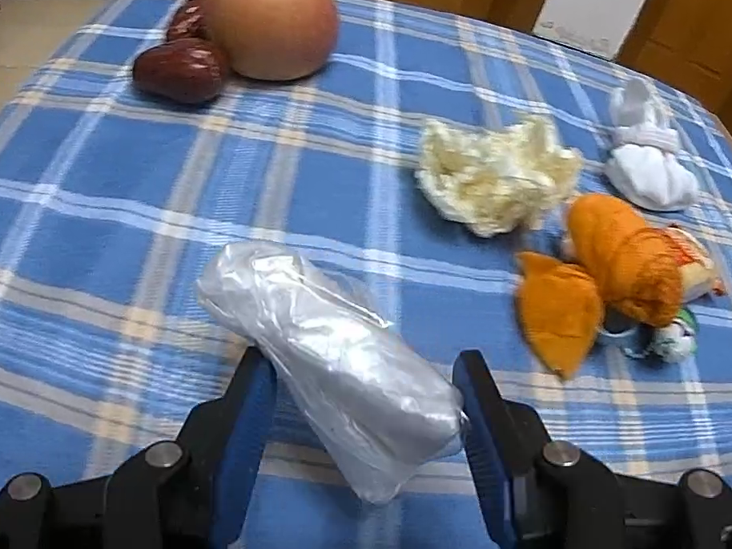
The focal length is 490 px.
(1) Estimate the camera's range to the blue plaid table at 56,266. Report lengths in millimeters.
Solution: 161mm
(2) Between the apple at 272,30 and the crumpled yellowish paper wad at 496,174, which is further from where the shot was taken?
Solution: the apple
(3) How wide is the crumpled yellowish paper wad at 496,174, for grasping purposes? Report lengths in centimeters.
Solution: 4.5cm
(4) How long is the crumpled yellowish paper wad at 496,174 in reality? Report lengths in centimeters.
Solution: 7.1cm
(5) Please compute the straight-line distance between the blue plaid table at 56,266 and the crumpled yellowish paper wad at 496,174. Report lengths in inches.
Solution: 6.9in
